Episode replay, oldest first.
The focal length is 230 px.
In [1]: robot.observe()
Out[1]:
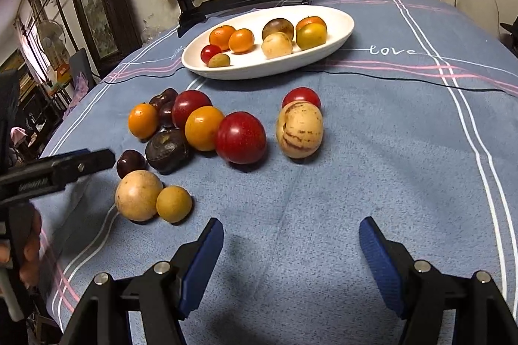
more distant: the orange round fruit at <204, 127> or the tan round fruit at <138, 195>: orange round fruit
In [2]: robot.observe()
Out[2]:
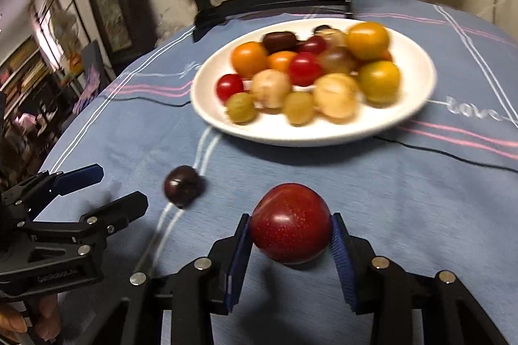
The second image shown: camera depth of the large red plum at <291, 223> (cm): 9.8
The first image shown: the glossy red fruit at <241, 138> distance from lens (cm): 15.0
